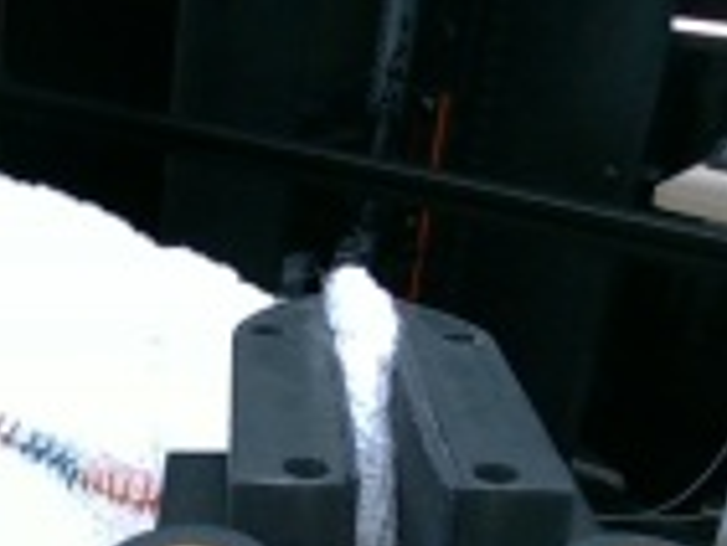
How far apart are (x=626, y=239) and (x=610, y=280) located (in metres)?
0.515

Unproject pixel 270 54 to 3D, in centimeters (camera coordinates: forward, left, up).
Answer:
(154.4, 13.0, 29.5)

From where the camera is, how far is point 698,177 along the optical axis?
131.9 centimetres

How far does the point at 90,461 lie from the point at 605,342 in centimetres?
153.0

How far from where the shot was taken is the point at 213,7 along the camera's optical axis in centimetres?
151.5

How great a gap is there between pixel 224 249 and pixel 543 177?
0.499 meters

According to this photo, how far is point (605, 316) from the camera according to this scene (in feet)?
5.227

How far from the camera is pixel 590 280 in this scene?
163.0cm

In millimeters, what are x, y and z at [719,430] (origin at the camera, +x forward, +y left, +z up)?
(2015, -619, -280)

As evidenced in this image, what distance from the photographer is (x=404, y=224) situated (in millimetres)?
2132

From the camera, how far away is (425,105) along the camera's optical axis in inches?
82.02

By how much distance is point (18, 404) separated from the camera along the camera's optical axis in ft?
0.445

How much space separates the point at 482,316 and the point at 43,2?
94.3 centimetres

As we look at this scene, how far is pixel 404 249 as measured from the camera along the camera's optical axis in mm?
2161

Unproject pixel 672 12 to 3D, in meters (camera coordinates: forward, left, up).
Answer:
(1.494, -0.388, 0.328)

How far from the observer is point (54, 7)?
148.2cm
